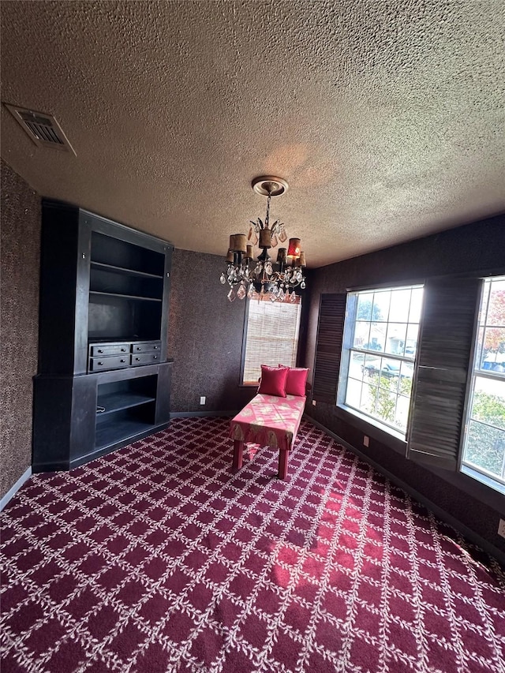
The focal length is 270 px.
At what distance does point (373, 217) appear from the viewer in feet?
7.68

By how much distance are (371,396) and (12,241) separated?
3.93m

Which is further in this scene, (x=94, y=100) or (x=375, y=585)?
(x=375, y=585)

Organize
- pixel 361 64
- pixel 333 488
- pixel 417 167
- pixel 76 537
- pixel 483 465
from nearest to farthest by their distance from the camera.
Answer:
pixel 361 64 → pixel 417 167 → pixel 76 537 → pixel 483 465 → pixel 333 488

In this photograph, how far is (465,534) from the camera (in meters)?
2.18

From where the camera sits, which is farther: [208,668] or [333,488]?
[333,488]

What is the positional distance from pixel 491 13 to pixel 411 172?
0.86m

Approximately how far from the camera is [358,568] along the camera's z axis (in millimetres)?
1798

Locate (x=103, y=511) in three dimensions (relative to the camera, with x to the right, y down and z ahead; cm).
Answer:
(-118, 139, 214)

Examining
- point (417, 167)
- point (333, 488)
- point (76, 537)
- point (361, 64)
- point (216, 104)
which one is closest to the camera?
point (361, 64)

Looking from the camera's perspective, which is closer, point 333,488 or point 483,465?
point 483,465

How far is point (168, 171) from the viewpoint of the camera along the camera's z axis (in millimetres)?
1762

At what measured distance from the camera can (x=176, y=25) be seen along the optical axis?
880 mm

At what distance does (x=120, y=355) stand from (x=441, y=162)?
3206 mm

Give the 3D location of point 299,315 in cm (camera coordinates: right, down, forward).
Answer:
(83, -38, 477)

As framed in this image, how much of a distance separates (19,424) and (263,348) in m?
3.25

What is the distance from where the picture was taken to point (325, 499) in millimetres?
2514

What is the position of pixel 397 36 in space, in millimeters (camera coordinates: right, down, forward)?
(463, -958, 858)

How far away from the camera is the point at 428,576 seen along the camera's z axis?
178 cm

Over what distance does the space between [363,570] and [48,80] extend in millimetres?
3146

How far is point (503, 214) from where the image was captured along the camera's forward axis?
2061 mm

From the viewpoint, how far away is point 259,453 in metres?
3.29

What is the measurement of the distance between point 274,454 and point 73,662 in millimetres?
2353
